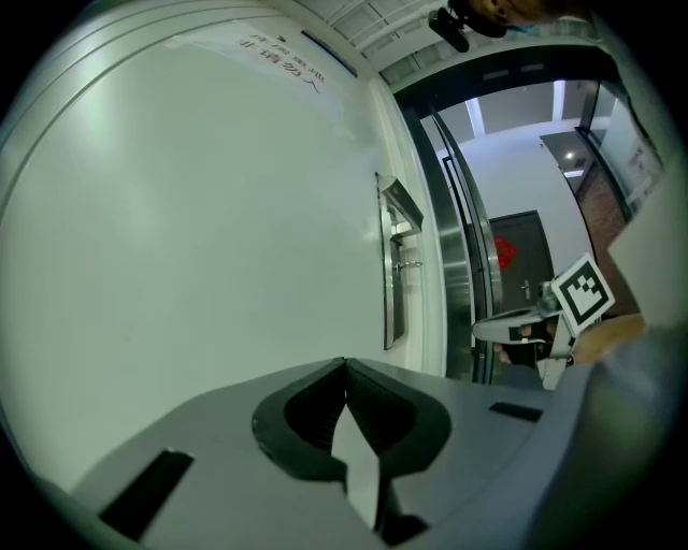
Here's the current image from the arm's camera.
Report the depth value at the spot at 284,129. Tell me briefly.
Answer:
Roughly 14.8 centimetres.
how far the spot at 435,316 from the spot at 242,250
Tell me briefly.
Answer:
Straight line: 36.3 centimetres.
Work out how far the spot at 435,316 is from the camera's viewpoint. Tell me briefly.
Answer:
Roughly 32.1 centimetres.
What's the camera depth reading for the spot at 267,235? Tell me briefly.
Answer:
Maybe 12.7 centimetres.
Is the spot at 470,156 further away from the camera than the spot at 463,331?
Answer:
Yes.
